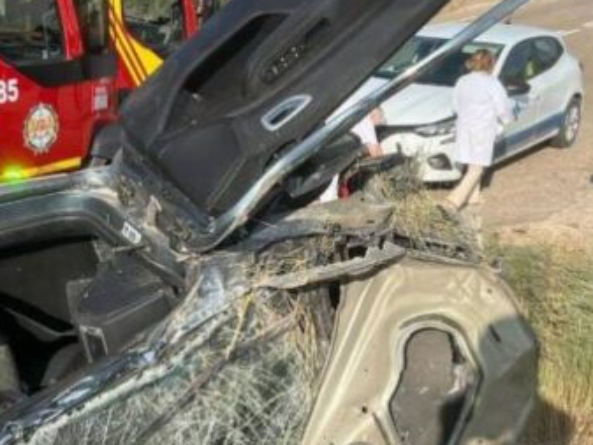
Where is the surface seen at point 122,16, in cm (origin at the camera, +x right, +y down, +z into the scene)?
(-139, -163, 786)

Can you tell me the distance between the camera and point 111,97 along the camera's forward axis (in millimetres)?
7785

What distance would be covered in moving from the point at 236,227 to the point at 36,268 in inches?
43.4

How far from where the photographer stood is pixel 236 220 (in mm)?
2269

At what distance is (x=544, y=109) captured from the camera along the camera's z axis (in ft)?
36.3

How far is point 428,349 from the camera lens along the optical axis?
2324 millimetres

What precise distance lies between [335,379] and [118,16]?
6.07 m

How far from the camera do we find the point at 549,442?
12.8ft

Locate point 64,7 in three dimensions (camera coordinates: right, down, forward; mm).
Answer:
(-1727, -1594, 7331)

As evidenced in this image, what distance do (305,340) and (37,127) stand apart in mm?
5415

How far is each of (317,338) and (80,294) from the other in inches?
28.8

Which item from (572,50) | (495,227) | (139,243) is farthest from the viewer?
(572,50)

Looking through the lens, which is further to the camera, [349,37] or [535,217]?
[535,217]

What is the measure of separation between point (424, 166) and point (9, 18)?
402 cm

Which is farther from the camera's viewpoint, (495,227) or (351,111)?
(495,227)

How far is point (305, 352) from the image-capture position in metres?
2.23

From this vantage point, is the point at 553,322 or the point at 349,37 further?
the point at 553,322

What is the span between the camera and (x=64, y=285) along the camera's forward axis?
3184 mm

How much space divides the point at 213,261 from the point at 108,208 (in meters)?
0.84

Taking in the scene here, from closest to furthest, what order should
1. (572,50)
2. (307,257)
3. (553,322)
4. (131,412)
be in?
1. (131,412)
2. (307,257)
3. (553,322)
4. (572,50)

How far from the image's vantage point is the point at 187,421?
6.59 ft

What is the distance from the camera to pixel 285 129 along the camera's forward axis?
225cm

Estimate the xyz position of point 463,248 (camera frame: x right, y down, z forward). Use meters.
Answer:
(0.41, 0.07, 2.48)
